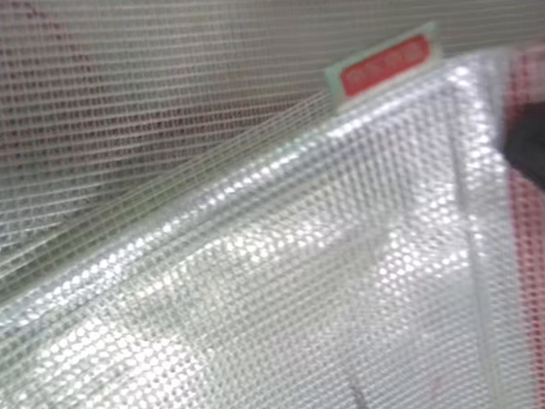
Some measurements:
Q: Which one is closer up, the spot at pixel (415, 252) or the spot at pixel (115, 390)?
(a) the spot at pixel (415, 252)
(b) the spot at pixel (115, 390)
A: b
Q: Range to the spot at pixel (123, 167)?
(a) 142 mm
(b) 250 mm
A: a
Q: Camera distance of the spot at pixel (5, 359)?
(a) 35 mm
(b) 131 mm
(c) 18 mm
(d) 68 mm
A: b
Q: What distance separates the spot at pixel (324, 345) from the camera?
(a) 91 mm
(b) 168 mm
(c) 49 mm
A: b
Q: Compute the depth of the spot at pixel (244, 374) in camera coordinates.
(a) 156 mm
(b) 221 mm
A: a
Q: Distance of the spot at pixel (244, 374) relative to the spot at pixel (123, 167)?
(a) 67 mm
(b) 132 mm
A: a
